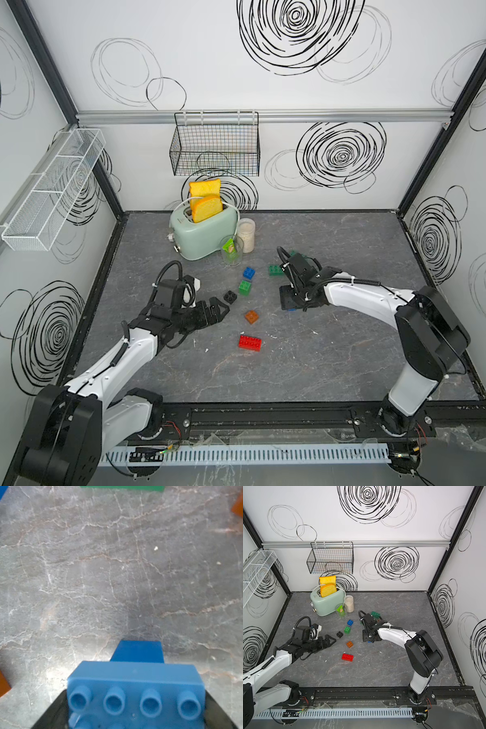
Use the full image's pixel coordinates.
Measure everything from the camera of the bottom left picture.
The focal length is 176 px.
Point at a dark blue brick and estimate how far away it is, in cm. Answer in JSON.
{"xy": [137, 651], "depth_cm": 12.2}
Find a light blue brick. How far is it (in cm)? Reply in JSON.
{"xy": [136, 707], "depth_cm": 8.1}
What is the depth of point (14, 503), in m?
0.14
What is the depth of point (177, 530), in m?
0.13
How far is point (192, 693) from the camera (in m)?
0.08
